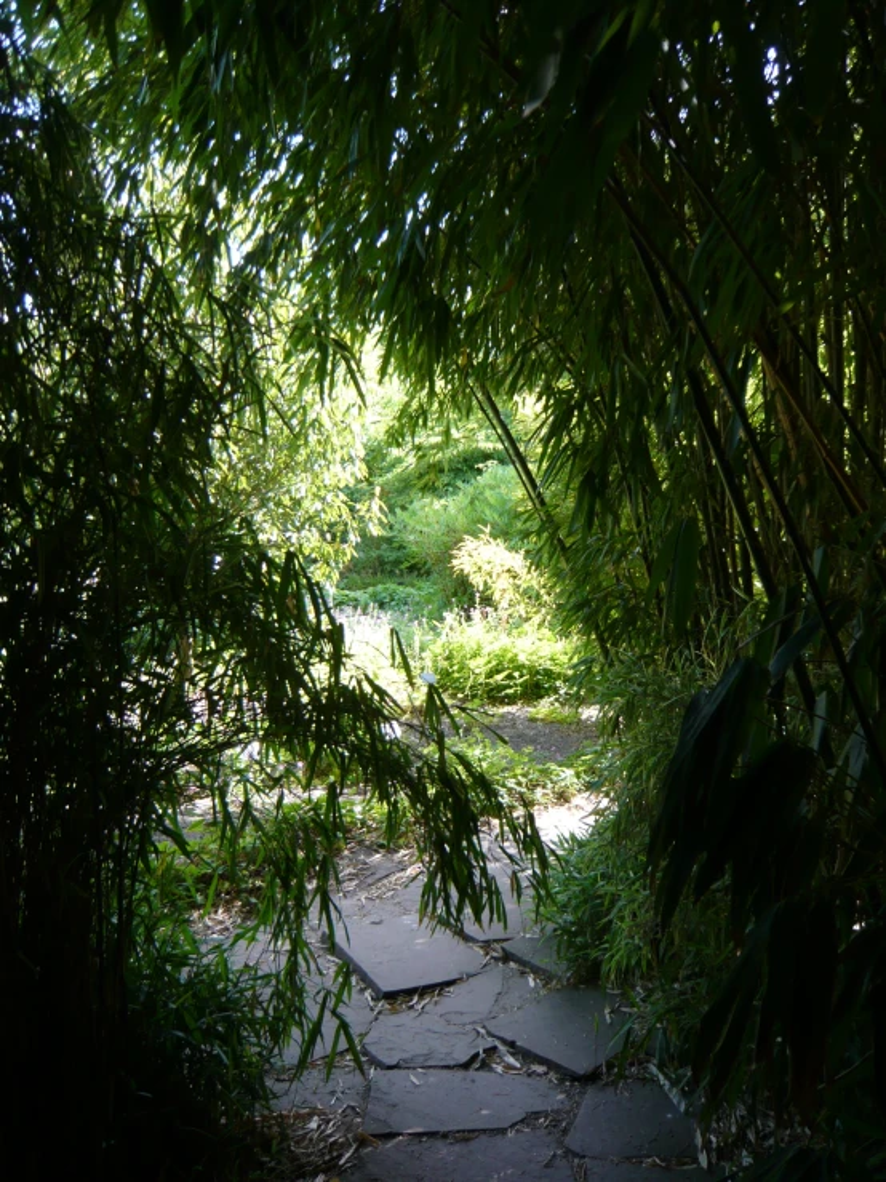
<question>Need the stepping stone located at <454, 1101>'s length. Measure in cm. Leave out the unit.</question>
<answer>50.0</answer>
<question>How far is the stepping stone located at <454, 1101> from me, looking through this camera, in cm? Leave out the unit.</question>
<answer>392.8</answer>
